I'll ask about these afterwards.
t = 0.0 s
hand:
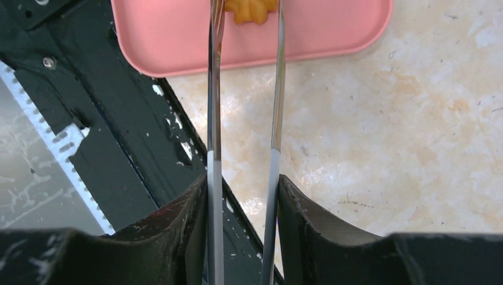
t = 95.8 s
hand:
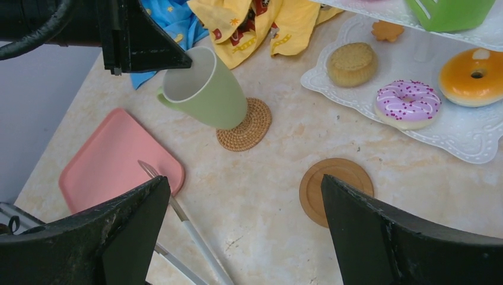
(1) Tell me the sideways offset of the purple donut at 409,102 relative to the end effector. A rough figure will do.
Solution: right: 18 cm
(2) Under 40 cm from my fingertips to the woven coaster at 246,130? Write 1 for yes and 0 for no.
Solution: 1
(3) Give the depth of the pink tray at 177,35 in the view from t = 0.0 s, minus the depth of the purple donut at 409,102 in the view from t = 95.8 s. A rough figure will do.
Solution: -6 cm
